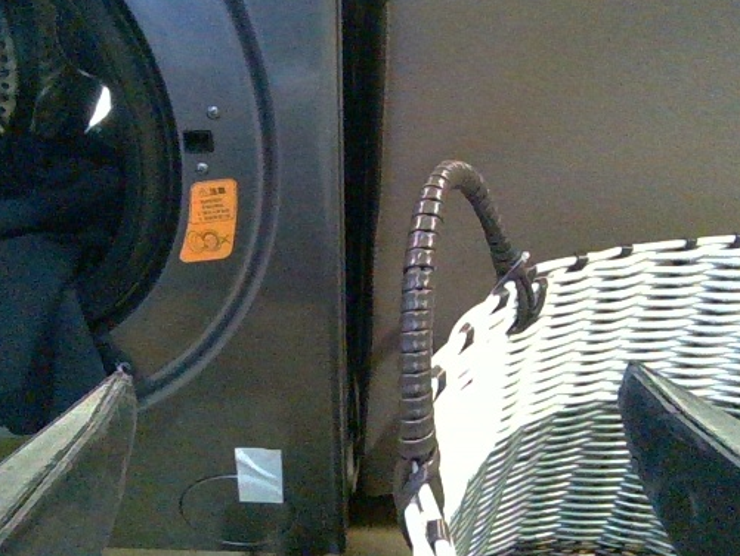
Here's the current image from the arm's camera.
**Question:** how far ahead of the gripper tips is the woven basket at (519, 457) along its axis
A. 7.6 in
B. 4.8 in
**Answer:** A.

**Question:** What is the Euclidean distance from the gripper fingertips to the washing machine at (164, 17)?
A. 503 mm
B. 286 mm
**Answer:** B.

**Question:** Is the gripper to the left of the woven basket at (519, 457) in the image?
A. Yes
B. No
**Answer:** A.

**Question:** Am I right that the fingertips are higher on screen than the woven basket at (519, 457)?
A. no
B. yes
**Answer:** B.

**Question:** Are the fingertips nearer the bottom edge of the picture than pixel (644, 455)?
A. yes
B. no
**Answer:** B.

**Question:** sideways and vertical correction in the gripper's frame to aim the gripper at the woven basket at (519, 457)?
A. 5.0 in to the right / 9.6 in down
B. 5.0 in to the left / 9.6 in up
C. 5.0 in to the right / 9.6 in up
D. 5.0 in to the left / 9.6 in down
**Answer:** A.

